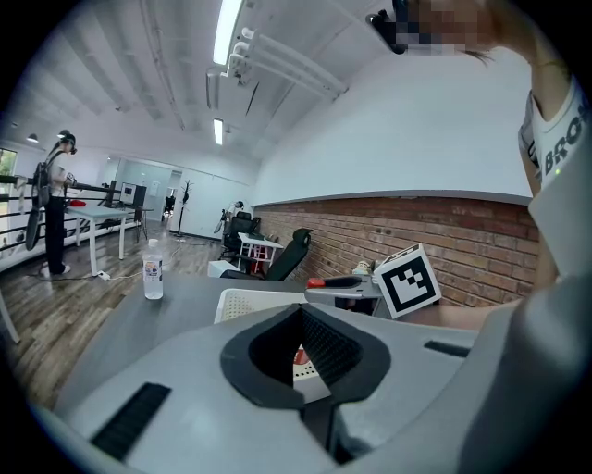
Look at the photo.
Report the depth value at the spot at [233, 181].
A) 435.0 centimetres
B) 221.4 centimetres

A) 435.0 centimetres

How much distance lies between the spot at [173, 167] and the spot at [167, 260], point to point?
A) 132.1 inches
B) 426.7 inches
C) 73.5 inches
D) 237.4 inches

A) 132.1 inches

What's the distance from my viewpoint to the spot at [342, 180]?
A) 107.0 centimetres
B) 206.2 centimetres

A) 107.0 centimetres

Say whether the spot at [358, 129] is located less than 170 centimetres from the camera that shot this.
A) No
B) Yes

B) Yes

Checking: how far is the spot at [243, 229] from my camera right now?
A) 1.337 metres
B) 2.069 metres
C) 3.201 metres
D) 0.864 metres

C) 3.201 metres

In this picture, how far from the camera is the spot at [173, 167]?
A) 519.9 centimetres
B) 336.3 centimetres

B) 336.3 centimetres

